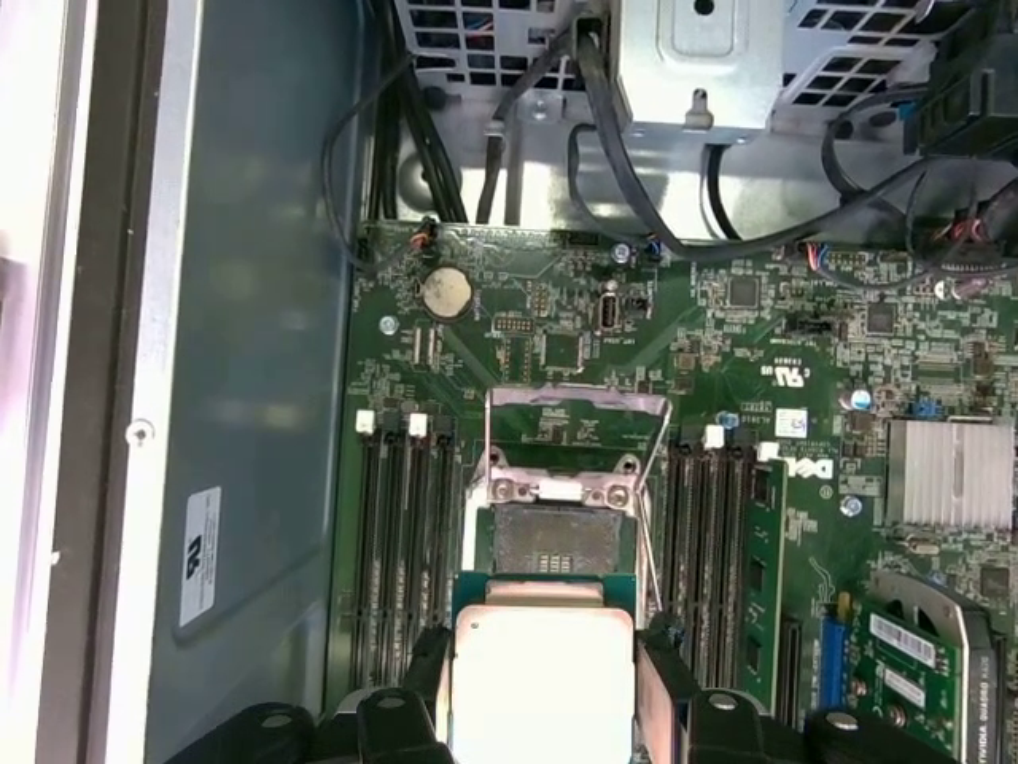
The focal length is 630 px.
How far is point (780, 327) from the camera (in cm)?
26.2
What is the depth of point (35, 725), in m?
0.11
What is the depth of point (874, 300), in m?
0.26
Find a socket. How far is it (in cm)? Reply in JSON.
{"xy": [555, 534], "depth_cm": 25.6}
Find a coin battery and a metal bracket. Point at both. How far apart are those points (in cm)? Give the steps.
Coin battery: pixel (447, 290), depth ≈ 25.7 cm
Metal bracket: pixel (700, 66), depth ≈ 18.2 cm
Difference in the image plane ≈ 9.7 cm
Depth difference = 25.7 - 18.2 = 7.5 cm
Total distance = √(difference in the image plane² + depth difference²) = √(9.7² + 7.5²) = 12.3 cm
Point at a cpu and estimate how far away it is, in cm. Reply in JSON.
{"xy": [541, 686], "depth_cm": 14.9}
